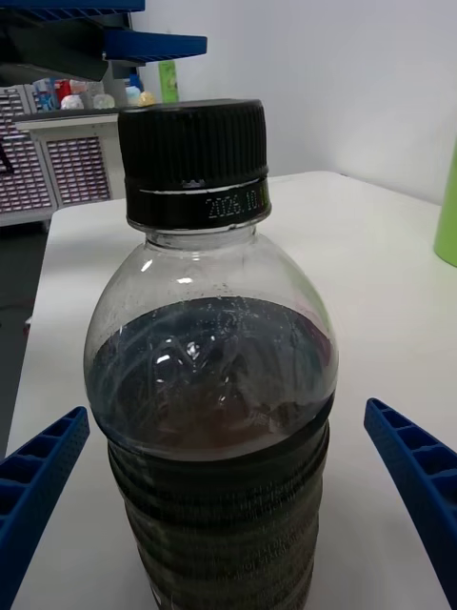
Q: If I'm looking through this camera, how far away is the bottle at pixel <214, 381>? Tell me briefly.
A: That's 8.2 cm.
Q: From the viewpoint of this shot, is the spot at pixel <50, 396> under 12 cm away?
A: no
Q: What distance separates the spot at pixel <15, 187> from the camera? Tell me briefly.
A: I'd say 292.9 cm.
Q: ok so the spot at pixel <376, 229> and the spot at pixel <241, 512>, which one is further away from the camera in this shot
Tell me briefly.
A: The spot at pixel <376, 229> sits farther back.
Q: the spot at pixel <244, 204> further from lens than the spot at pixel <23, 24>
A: no
